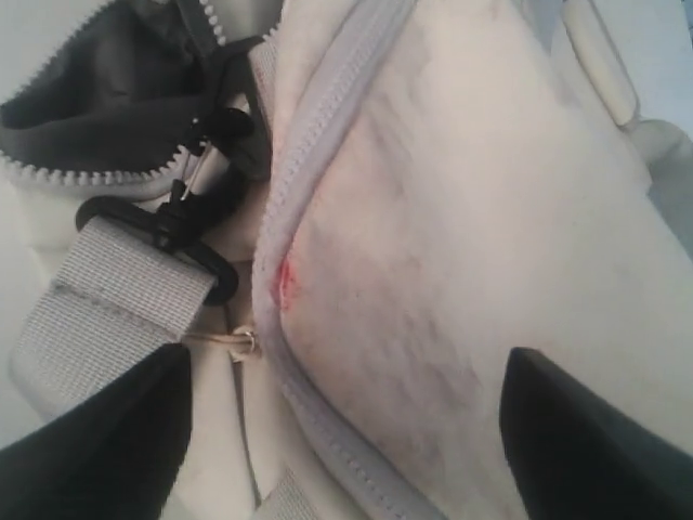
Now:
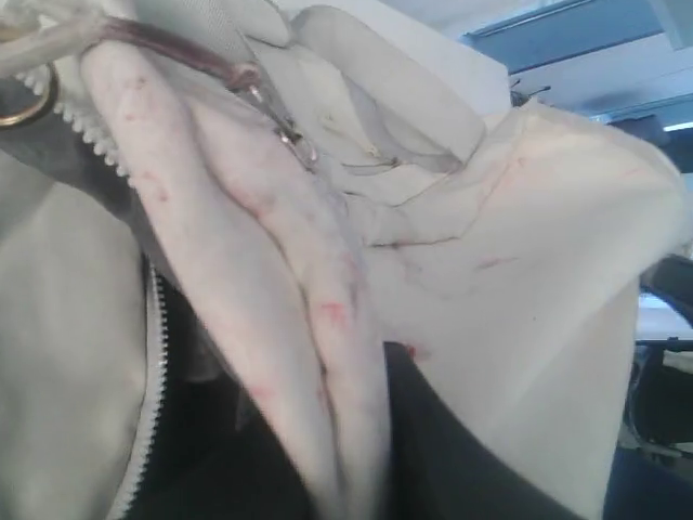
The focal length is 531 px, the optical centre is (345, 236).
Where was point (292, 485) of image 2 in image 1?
on the gripper
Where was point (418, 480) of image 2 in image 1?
on the gripper
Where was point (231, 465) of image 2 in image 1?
on the gripper
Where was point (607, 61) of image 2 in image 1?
out of view
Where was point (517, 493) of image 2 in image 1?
on the gripper
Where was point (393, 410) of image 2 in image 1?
on the gripper
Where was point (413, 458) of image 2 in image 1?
on the gripper
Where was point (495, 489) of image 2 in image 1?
on the gripper
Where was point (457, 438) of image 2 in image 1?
on the gripper
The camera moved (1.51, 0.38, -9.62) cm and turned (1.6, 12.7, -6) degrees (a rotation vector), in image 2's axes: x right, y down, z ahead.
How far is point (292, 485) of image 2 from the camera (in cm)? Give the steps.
Same point in image 1: it moves with the camera, so can't triangulate
Depth: about 6.6 cm
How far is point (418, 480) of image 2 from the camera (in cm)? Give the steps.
Same point in image 1: it moves with the camera, so can't triangulate
Depth: about 7.0 cm
